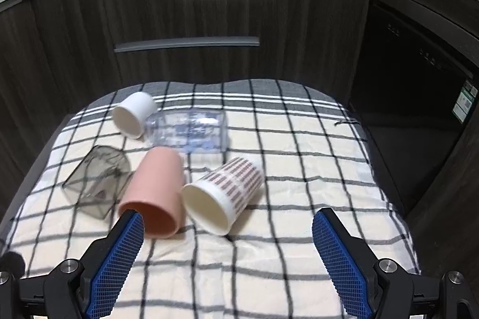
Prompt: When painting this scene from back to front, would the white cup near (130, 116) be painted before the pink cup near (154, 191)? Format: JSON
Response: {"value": "yes"}

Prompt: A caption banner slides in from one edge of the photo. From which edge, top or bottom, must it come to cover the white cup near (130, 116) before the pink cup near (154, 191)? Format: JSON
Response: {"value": "top"}

